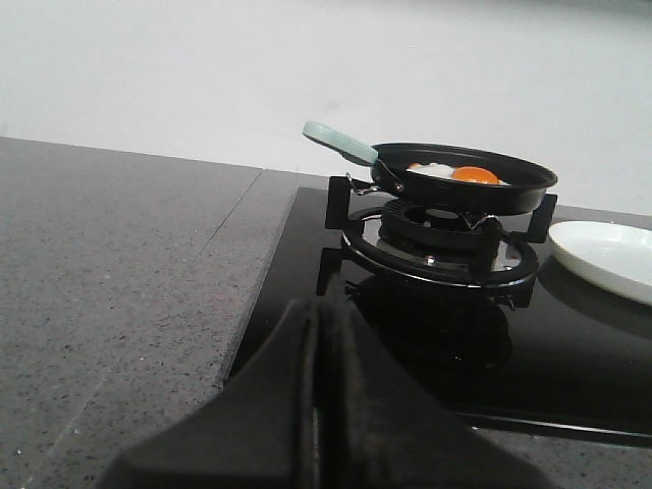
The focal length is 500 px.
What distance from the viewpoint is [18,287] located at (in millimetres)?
333

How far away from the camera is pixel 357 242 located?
1.435ft

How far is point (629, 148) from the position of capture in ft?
2.322

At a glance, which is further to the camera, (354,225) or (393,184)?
(354,225)

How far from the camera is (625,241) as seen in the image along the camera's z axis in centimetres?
53.9

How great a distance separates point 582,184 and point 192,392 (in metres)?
0.661

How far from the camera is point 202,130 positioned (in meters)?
0.723

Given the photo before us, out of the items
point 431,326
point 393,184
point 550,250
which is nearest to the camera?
point 431,326

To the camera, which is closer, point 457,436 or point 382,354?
point 457,436

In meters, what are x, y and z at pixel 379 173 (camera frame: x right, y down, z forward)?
(0.043, -0.040, 0.411)

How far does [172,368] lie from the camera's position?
269mm

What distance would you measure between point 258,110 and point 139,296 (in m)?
0.428

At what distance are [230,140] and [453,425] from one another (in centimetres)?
69.2

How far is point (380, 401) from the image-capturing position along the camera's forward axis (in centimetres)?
7.5

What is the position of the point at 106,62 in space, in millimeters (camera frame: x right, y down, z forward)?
(-305, -220, 696)

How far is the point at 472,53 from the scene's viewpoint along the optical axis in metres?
0.675

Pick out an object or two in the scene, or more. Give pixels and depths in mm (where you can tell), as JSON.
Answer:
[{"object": "pale green handle", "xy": [338, 143], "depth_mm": 361}, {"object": "fried egg", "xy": [448, 173]}]

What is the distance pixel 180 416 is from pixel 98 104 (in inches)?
23.82
